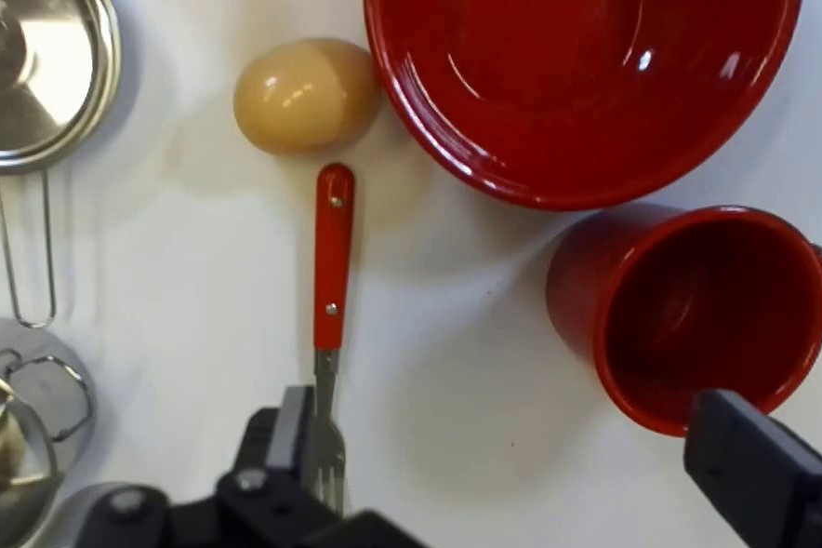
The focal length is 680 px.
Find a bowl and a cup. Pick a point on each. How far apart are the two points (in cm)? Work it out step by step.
Bowl: at (570, 100), depth ≈ 31.3 cm
Cup: at (686, 289), depth ≈ 33.1 cm
Offset across the image ≈ 10.5 cm
Depth offset = 33.1 - 31.3 = 1.8 cm
Total distance = √(offset across the image² + depth offset²) = √(10.5² + 1.8²) = 10.7 cm
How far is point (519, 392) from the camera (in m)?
0.353
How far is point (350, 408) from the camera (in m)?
0.351
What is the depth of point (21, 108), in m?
0.297
